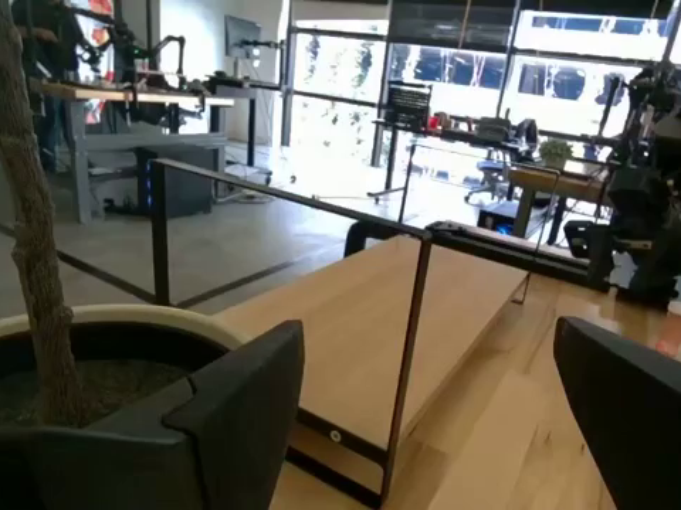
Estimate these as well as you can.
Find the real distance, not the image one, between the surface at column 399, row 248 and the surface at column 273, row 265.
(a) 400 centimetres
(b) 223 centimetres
b

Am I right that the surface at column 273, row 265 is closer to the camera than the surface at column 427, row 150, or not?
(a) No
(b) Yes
b

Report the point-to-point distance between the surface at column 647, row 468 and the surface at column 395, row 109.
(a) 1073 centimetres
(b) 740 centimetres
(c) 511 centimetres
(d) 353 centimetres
d

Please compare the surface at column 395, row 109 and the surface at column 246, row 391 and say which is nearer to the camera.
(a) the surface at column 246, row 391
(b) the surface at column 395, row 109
a

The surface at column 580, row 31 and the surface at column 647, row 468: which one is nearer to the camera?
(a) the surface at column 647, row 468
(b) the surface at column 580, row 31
a

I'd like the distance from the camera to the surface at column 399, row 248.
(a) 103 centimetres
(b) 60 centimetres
b

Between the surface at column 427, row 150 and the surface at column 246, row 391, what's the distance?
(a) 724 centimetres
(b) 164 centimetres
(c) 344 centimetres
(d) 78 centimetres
c

